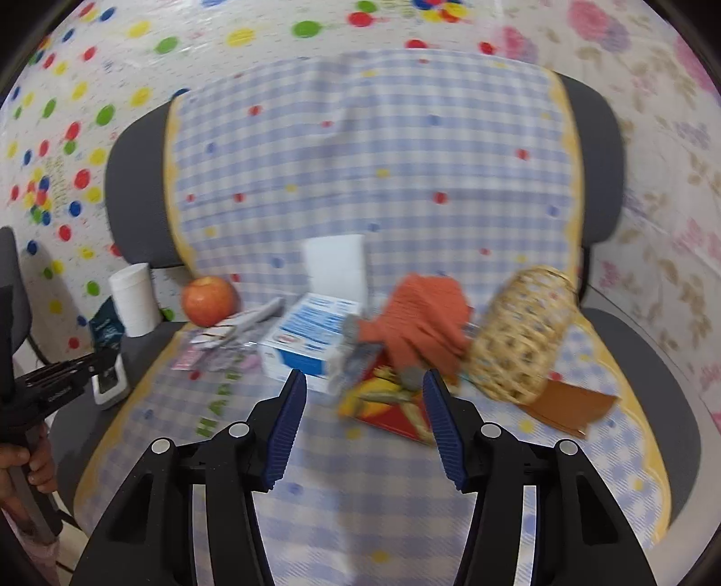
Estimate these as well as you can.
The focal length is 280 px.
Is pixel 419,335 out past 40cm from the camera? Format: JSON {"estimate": false}
